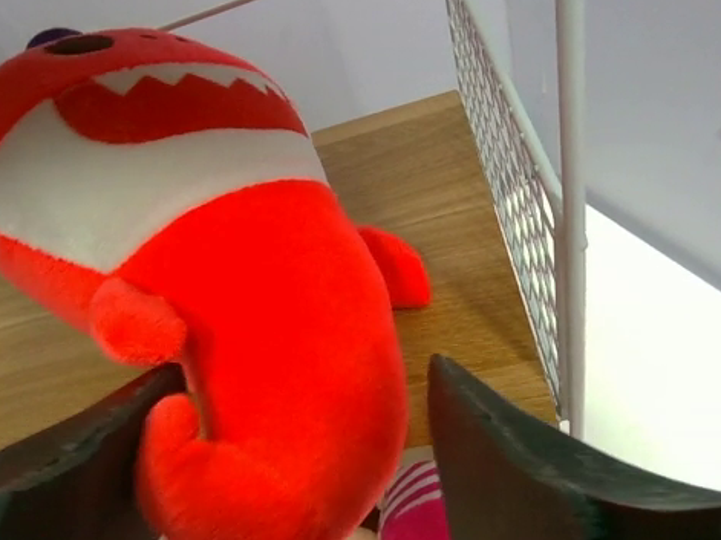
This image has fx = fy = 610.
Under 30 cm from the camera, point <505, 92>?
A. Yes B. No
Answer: A
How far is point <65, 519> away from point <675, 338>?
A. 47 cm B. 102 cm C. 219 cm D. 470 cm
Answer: A
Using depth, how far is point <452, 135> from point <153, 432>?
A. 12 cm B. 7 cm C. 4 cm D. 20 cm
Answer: D
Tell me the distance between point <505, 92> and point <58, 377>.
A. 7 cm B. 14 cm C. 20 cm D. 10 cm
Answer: C
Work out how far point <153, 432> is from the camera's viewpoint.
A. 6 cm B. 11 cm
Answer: B
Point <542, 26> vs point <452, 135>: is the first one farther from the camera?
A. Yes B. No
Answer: A
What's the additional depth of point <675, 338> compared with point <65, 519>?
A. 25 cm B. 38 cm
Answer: B
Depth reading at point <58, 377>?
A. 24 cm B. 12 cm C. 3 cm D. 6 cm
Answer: A
